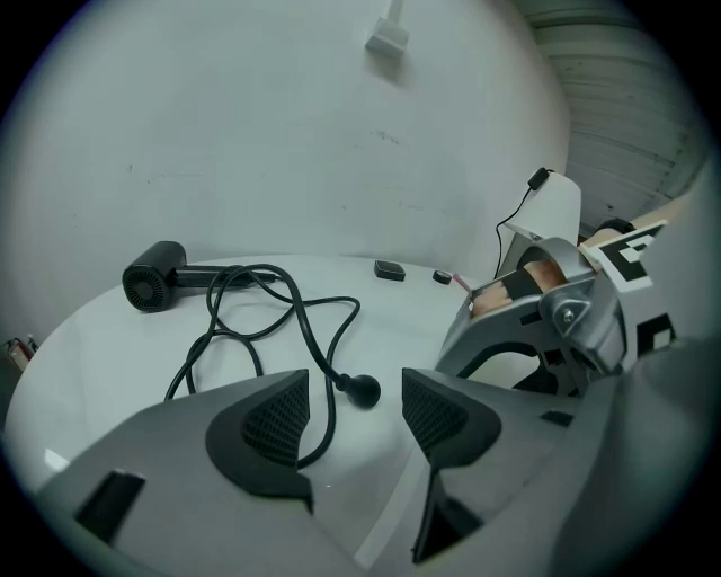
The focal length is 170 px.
In three-dimensional space, how far apart are pixel 338,337 and pixel 463,274? In m, please.
0.680 meters
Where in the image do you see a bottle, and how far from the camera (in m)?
not in frame
Is a plug visible? Reply YES or NO.
YES
